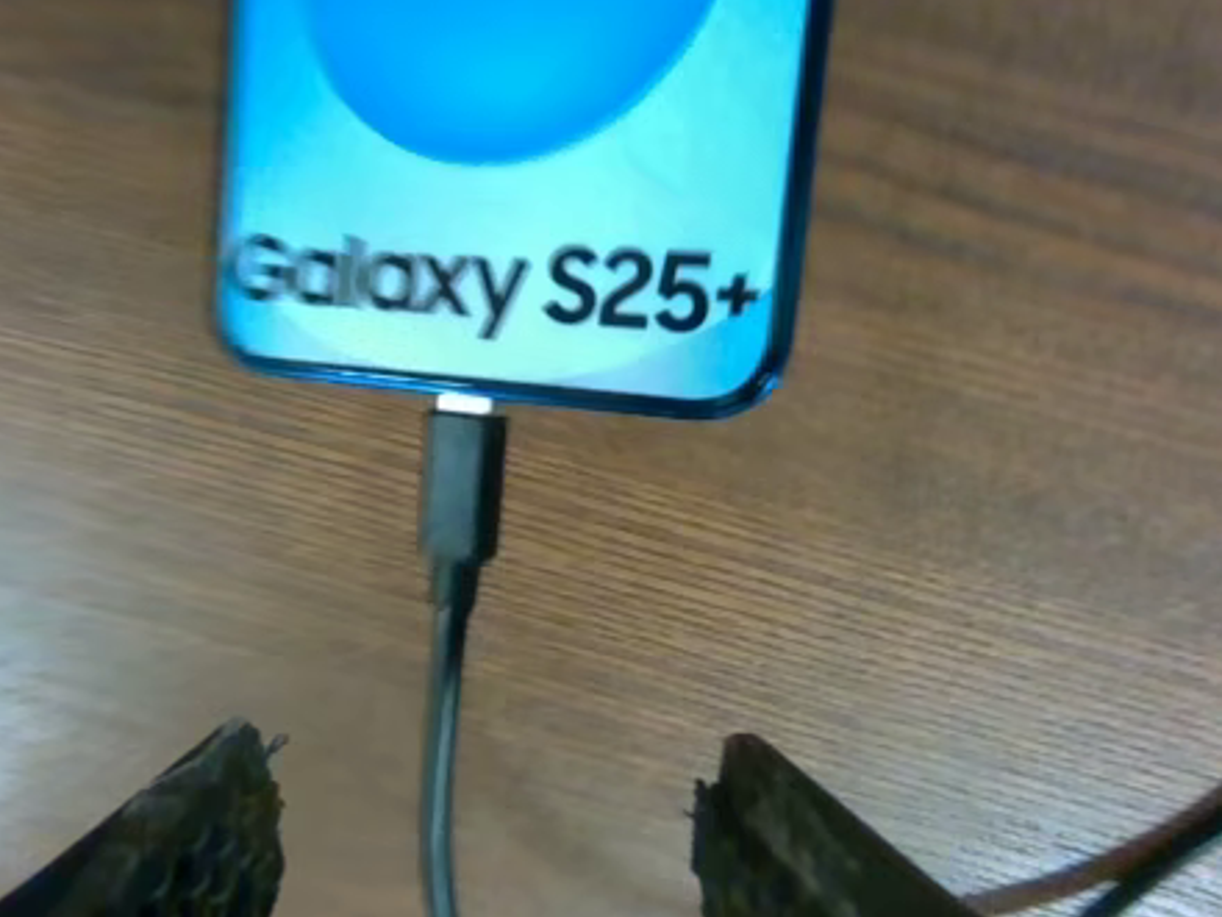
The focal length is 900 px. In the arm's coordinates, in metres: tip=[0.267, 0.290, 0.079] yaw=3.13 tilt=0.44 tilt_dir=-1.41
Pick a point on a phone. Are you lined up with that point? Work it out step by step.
Phone: at (520, 129)
Where the gripper would land: (535, 615)
Offset right in the picture ≈ 0.001 m
Offset up in the picture ≈ 0.071 m
Picture right, in the arm's axes = (cos(yaw), sin(yaw)) = (cos(3.13), sin(3.13)) = (-1.000, 0.012)
Picture up, in the arm's axes = (-sin(yaw), cos(yaw)) = (-0.012, -1.000)
Move = offset right · picture right + offset up · picture up = 0.001 · (-1.000, 0.012) + 0.071 · (-0.012, -1.000) = (-0.002, -0.071) m
New position = tip + move = (0.267, 0.290) + (-0.002, -0.071) = (0.265, 0.219) m
Distance to move = √((-0.002)² + (-0.071)²) = 0.071 m
Lined up (within 0.02 m)? 0.071 ≥ 0.02, so no
